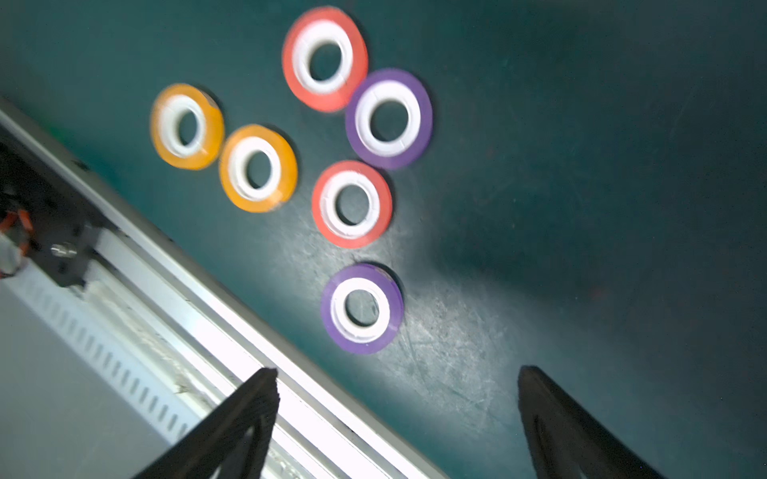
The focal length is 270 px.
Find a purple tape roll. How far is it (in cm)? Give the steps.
Pixel: (387, 85)
Endpoints: (345, 119), (432, 119)
Size in the image = 432 - 345 = 87 px
Real size: about 5.5 cm
Distance from the camera = focal length * real size / size in the image = 270 * 5.5 / 87 = 17.1 cm
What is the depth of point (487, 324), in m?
0.17
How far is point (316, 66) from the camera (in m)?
0.18
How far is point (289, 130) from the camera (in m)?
0.19
